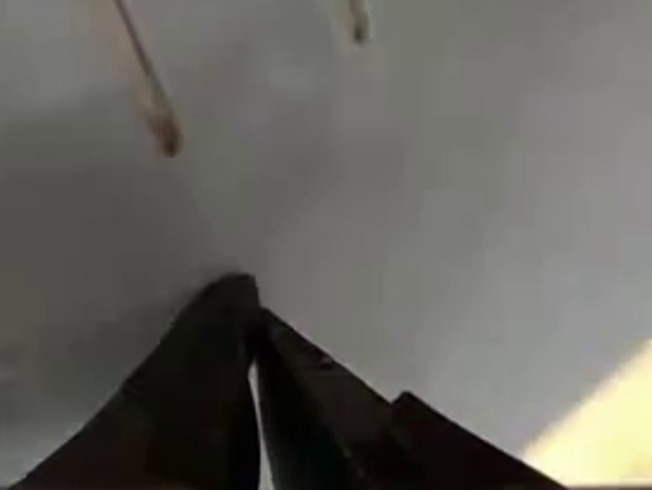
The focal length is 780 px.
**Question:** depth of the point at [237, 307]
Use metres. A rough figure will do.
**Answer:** 0.10 metres

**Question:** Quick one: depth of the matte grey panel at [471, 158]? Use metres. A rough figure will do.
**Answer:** 0.14 metres

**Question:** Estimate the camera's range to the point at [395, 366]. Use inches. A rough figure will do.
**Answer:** 5 inches

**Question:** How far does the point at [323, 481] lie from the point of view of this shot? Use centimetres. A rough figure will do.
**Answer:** 7 centimetres

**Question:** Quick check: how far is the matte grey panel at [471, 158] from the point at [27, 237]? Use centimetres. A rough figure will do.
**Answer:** 8 centimetres

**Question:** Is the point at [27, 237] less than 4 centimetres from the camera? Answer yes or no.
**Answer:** no

